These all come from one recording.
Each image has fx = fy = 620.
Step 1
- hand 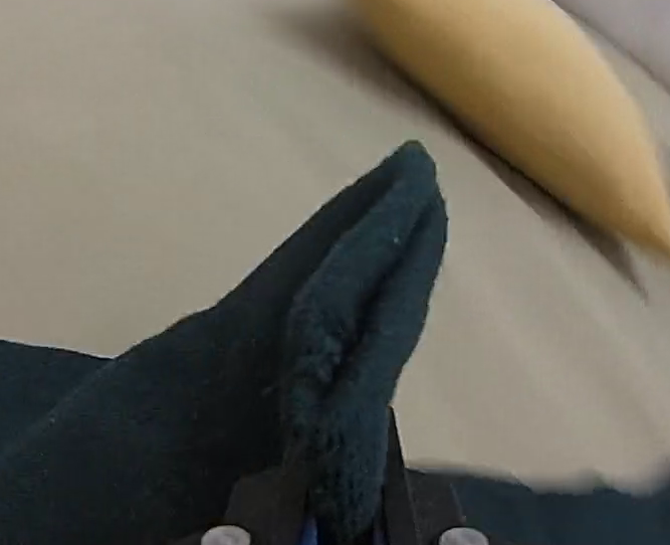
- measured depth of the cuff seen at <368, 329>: 12cm
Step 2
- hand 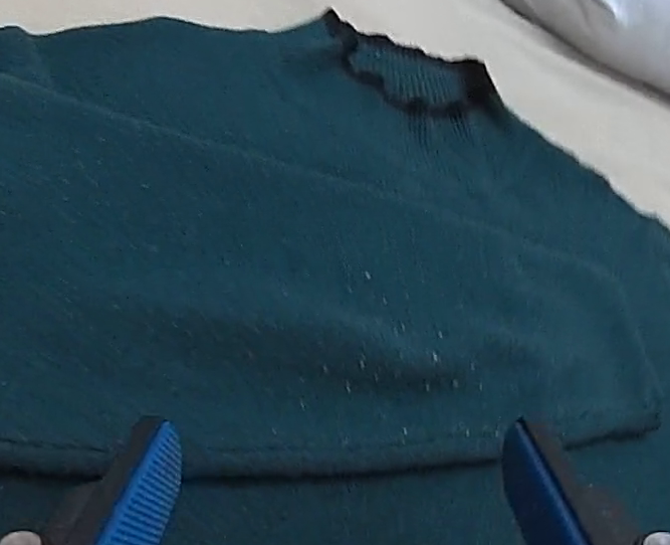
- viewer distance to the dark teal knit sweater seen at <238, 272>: 20cm
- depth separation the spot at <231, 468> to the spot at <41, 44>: 5cm
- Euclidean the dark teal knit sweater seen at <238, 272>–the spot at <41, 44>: 12cm
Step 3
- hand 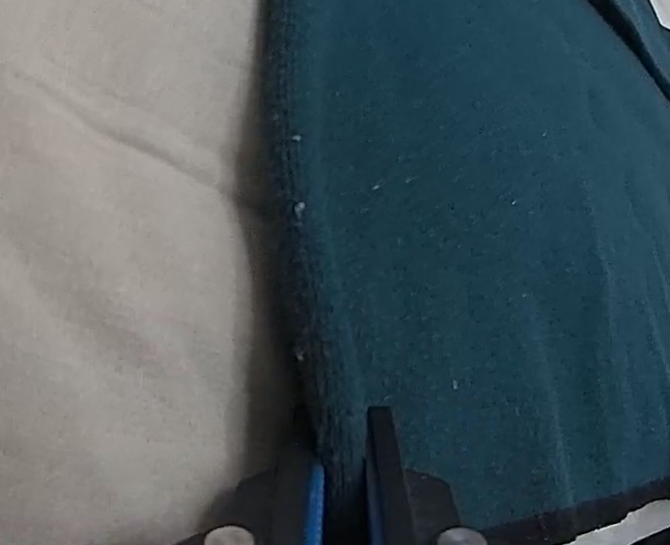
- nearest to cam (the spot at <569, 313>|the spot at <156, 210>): the spot at <156, 210>
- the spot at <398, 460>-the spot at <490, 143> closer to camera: the spot at <398, 460>
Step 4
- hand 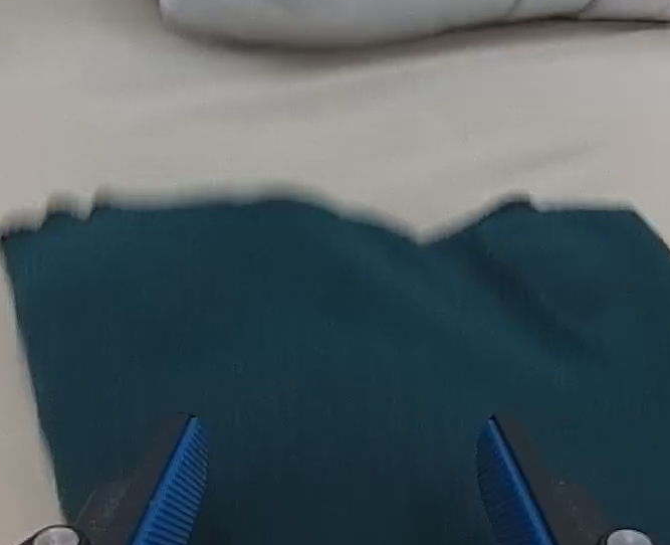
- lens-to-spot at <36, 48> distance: 38cm
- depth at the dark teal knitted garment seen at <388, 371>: 20cm
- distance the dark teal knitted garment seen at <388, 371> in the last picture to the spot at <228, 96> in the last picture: 22cm
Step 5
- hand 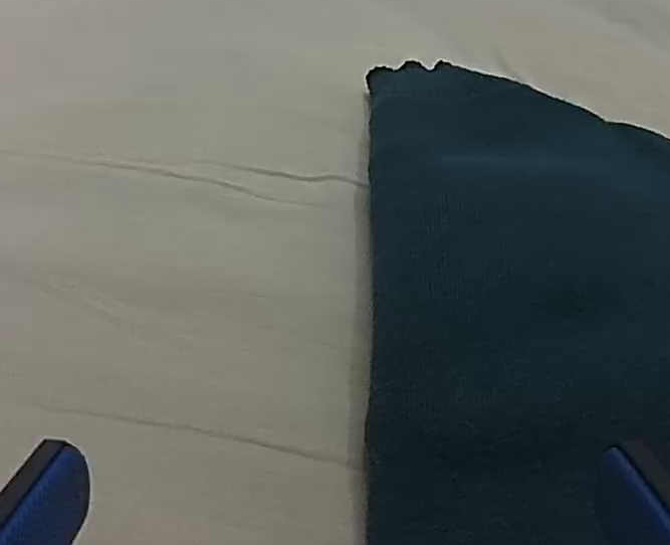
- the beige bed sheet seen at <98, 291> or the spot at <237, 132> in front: the beige bed sheet seen at <98, 291>
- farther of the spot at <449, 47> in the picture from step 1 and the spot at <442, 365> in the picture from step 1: the spot at <449, 47> in the picture from step 1
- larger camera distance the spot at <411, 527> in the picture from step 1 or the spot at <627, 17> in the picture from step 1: the spot at <627, 17> in the picture from step 1
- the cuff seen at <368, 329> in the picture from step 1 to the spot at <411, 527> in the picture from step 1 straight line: 4cm
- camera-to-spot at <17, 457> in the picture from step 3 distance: 9cm
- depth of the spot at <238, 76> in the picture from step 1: 42cm
